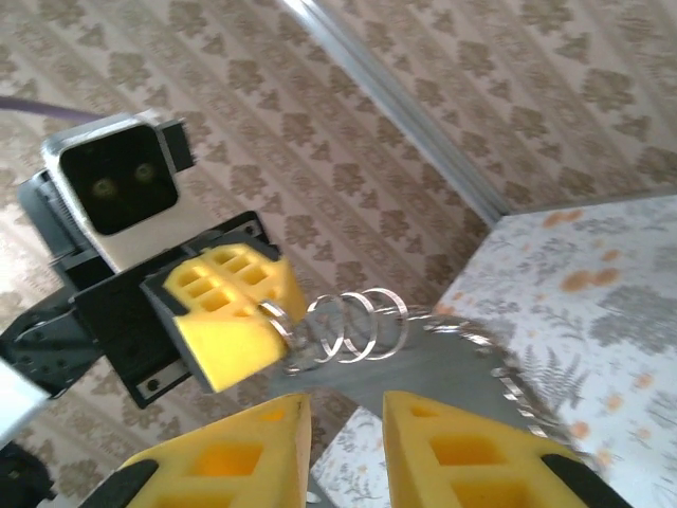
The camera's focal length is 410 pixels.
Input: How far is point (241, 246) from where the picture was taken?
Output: Roughly 19.0 centimetres
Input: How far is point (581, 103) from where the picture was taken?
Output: Roughly 57.4 centimetres
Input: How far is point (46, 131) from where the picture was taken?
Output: Roughly 66.7 centimetres
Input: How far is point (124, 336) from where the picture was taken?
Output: Roughly 18.9 centimetres
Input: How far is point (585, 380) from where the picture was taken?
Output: Roughly 44.9 centimetres
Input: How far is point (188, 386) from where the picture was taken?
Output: Roughly 73.0 centimetres
